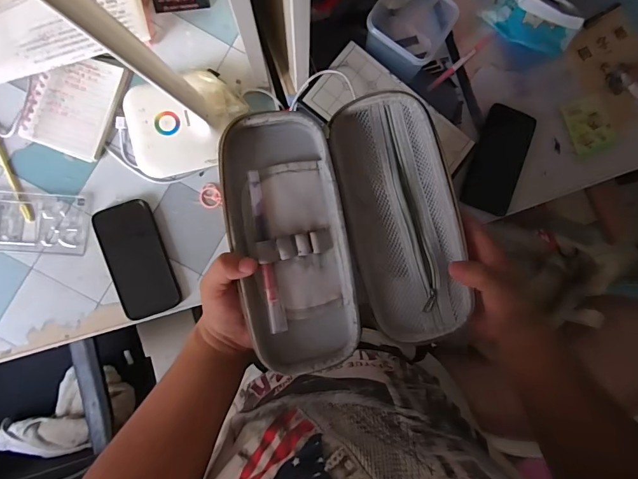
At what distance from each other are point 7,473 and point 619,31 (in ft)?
4.88

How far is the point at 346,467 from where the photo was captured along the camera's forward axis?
0.870ft

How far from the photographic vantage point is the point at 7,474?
879 mm

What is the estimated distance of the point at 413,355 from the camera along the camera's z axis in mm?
452

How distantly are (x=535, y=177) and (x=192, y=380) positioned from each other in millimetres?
570

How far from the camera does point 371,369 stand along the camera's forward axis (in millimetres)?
387

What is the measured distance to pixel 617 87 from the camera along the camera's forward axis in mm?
607

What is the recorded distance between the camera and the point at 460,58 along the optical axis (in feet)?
1.94

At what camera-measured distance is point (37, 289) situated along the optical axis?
0.56 m

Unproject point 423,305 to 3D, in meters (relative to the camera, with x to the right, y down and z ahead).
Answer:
(0.101, 0.063, 0.360)

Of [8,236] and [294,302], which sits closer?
[294,302]

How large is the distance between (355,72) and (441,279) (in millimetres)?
335

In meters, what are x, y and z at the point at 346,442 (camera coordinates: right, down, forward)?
(0.021, 0.150, 0.282)

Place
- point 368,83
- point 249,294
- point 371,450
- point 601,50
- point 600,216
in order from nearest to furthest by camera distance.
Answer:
point 371,450 < point 249,294 < point 368,83 < point 601,50 < point 600,216

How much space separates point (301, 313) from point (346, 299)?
0.142ft

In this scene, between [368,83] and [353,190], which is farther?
[368,83]

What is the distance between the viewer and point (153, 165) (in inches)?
21.36

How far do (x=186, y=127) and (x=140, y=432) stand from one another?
1.258 ft

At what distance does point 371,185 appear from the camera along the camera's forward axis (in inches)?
14.19

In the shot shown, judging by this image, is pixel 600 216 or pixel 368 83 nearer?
pixel 368 83

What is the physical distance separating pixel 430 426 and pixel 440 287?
0.394 ft

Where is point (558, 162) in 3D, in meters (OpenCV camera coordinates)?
(0.392, -0.126, 0.598)

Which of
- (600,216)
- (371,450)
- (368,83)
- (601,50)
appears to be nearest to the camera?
(371,450)
